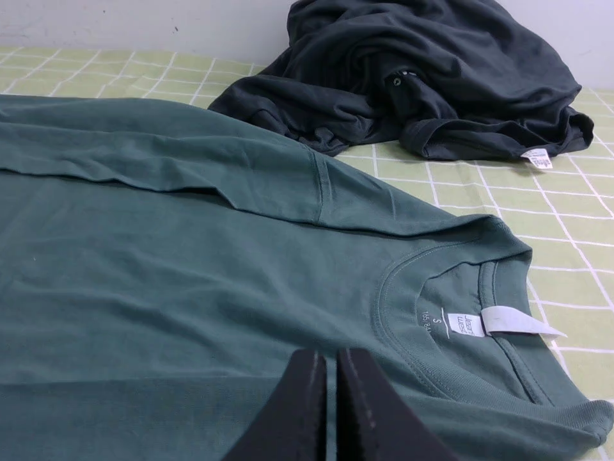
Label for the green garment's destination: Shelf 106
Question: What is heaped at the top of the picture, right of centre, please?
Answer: Crumpled black fabric

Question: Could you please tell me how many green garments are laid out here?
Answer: There is one green garment.

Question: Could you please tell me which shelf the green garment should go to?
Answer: Shelf 106

Question: Estimate the distance between the camera and point (x=242, y=122). (Unit: centimetres) Format: JSON
Answer: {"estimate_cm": 49}

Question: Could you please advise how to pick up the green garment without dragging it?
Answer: Pinch an edge and lift gently

Question: Quick one: depth of the neckline at (x=405, y=308)? (Unit: centimetres) Format: JSON
Answer: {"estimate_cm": 36}

